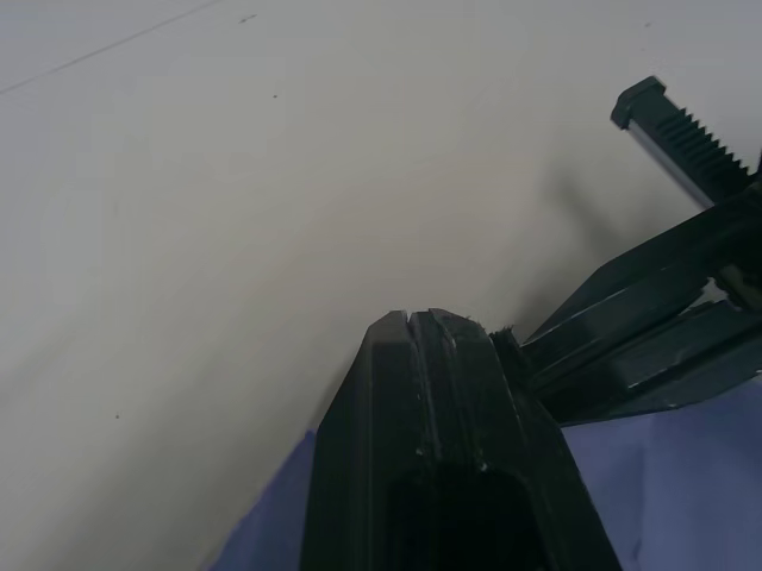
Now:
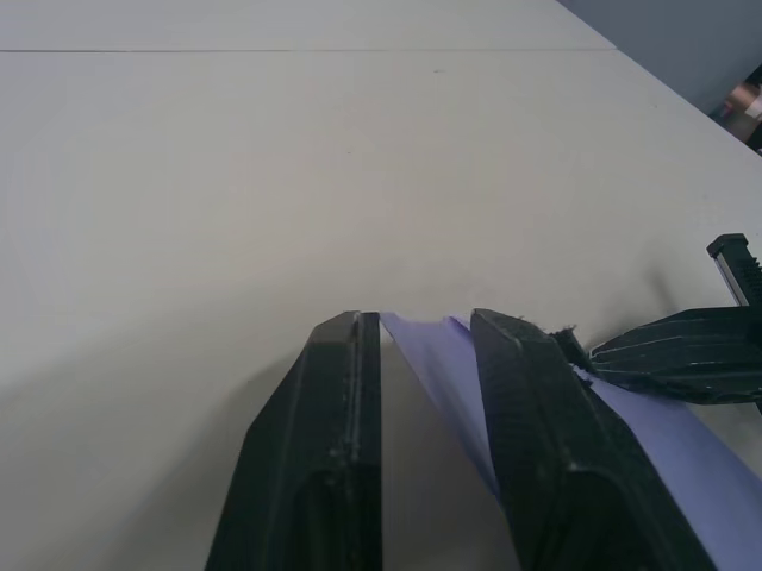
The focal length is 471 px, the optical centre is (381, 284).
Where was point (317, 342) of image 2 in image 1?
on the gripper
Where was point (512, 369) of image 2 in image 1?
on the gripper
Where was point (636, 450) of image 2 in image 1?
on the gripper
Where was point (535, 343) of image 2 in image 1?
on the gripper
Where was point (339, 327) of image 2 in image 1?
on the gripper
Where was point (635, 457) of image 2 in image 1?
on the gripper
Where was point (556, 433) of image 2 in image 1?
on the gripper
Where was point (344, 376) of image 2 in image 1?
on the gripper
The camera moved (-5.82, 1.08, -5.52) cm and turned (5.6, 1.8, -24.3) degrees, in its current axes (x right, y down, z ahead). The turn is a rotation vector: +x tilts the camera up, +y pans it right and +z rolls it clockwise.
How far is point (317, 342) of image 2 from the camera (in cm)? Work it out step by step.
Match in image 1: it moves with the camera, so can't triangulate
Depth by eye ≈ 7.5 cm
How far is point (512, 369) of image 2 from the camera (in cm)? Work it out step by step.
Match in image 1: it moves with the camera, so can't triangulate
Depth by eye ≈ 7.3 cm
